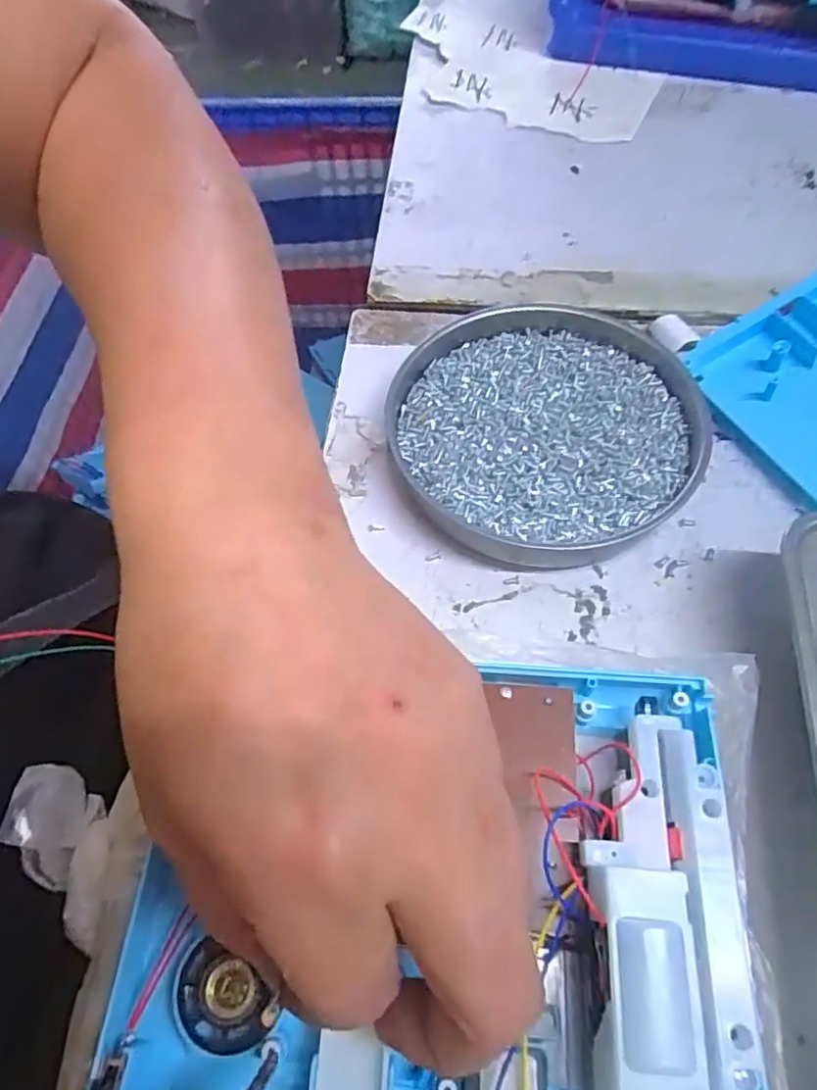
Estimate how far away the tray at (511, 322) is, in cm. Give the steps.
Edges: (384, 431), (713, 431)
Actual span ≈ 15.1 cm
Span in the image = 713 − 384 = 329 px
Focal length ≈ 650 px
Depth = focal length × actual span ÷ span in the image = 650 × 15.1 ÷ 329 = 29.8 cm
